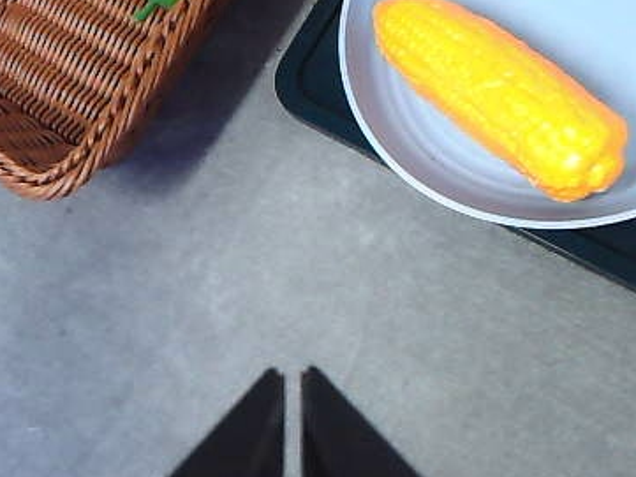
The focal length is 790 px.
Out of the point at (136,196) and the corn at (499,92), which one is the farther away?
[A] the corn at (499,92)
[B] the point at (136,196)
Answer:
[B]
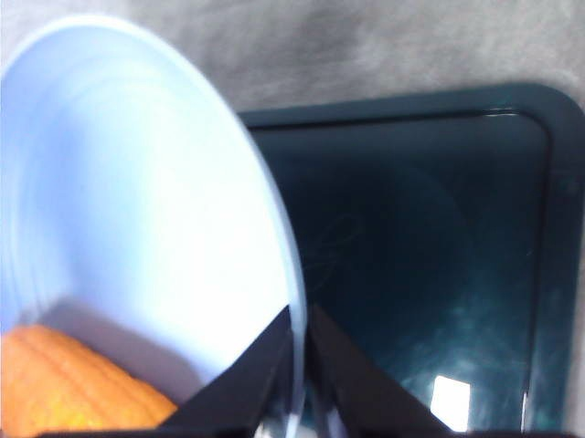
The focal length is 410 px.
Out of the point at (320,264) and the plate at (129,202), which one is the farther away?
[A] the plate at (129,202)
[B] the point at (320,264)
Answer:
[B]
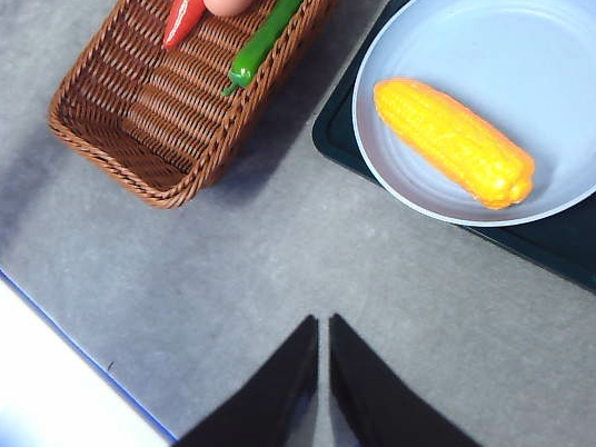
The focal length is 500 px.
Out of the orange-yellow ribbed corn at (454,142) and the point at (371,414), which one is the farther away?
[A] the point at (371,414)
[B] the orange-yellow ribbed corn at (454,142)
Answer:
[B]
